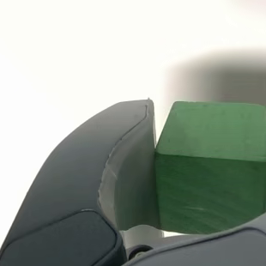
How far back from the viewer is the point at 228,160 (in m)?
0.105

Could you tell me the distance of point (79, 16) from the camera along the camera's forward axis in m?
0.223

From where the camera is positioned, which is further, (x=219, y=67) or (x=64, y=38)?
(x=64, y=38)

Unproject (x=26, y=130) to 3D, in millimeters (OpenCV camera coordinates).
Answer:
(-88, -2, 282)

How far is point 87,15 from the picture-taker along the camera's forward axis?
22.2 centimetres

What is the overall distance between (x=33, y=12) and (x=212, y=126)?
16.8 centimetres

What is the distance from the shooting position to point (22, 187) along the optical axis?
1.037 ft

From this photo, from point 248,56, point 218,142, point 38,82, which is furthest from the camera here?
point 38,82

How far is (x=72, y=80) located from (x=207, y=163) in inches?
6.40

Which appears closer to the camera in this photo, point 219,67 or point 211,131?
point 211,131

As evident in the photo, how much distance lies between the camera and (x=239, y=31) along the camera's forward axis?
0.200m

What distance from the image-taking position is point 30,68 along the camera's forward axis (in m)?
0.253

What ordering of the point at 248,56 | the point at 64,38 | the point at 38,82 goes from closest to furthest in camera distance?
the point at 248,56, the point at 64,38, the point at 38,82

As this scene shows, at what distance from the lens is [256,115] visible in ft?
0.393

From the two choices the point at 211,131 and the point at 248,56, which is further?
the point at 248,56

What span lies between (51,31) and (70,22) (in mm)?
16

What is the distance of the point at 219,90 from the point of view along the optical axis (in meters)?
0.221

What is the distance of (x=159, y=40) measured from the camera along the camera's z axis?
21.6cm

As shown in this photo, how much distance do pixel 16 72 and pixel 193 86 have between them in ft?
0.437

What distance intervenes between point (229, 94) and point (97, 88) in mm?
94

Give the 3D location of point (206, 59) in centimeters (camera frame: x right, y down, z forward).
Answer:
(4.7, -4.7, 21.4)

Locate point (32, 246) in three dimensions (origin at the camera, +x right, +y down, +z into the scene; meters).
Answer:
(-0.021, 0.024, 0.071)
